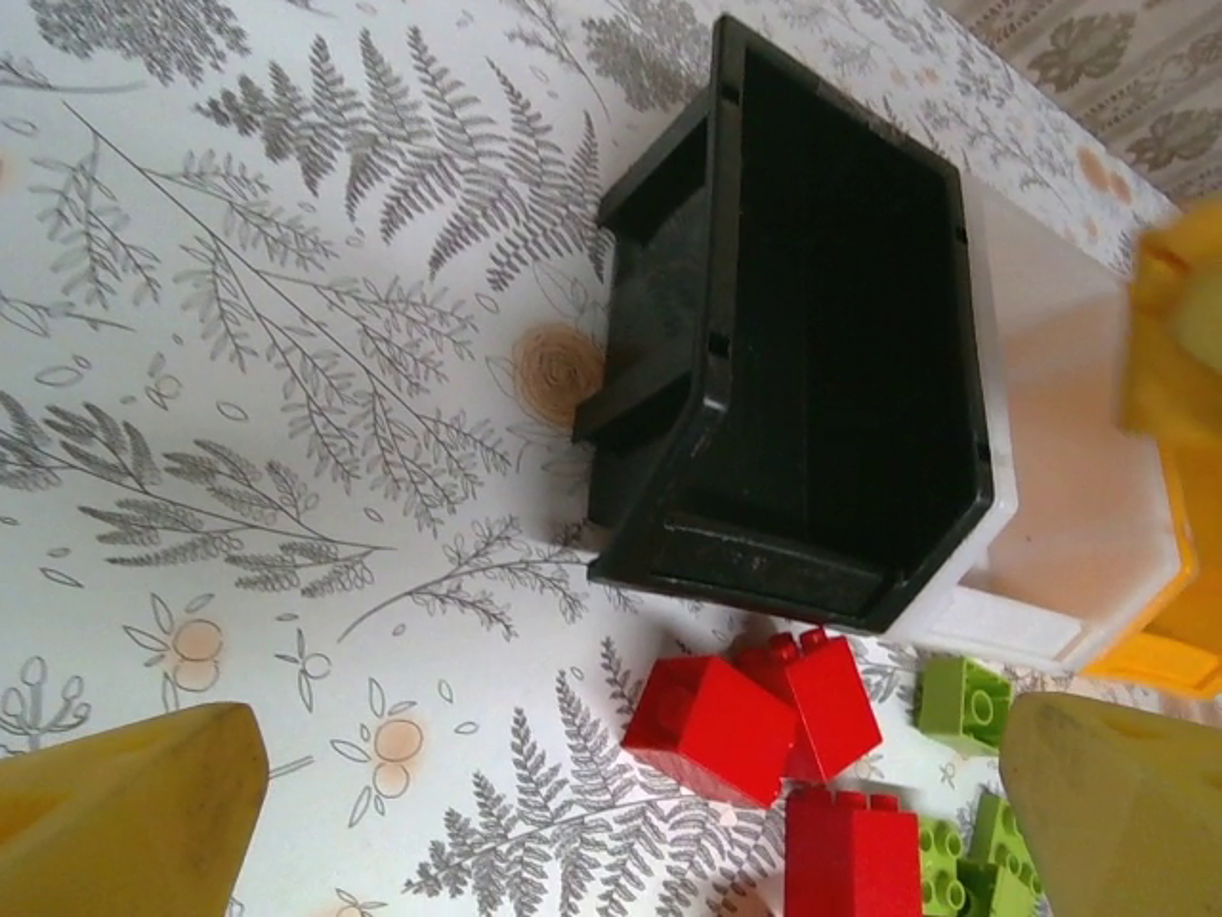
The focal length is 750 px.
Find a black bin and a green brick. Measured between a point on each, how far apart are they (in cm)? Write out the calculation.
Black bin: pixel (783, 425), depth: about 31.0 cm
Green brick: pixel (965, 698), depth: about 30.0 cm
Offset across the image: about 13.3 cm
Depth offset = 31.0 - 30.0 = 1.0 cm
Straight-line distance = sqrt(offset across the image^2 + depth offset^2) = sqrt(13.3^2 + 1.0^2) = 13.3 cm
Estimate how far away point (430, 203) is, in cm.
25.4
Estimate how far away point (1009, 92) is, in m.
0.53
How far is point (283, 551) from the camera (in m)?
0.20
